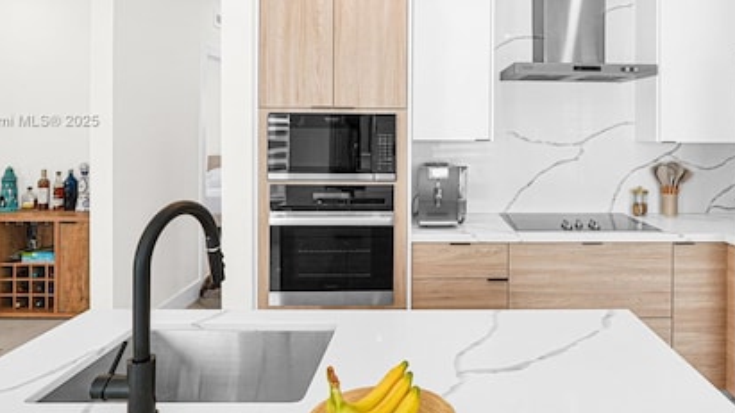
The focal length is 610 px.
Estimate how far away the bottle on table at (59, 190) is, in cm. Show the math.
Opposite edges: (59, 170), (57, 210)
True span ~ 28.5 cm
Span in pixels = sqrt((59 - 57)**2 + (210 - 170)**2) = 40 px
Depth = focal length * true span / span in pixels = 610 * 28.5 / 40 = 434.6 cm
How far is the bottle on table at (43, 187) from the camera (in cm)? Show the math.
Opposite edges: (43, 169), (43, 209)
True span ~ 29.2 cm
Span in pixels = 209 - 169 = 40 px
Depth = focal length * true span / span in pixels = 610 * 29.2 / 40 = 445.3 cm
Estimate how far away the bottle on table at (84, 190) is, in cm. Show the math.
Opposite edges: (84, 162), (82, 211)
True span ~ 35.1 cm
Span in pixels = sqrt((84 - 82)**2 + (211 - 162)**2) = 49 px
Depth = focal length * true span / span in pixels = 610 * 35.1 / 49 = 437.0 cm
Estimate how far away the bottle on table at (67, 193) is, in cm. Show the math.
Opposite edges: (68, 170), (66, 210)
True span ~ 29.5 cm
Span in pixels = sqrt((68 - 66)**2 + (210 - 170)**2) = 40 px
Depth = focal length * true span / span in pixels = 610 * 29.5 / 40 = 449.9 cm
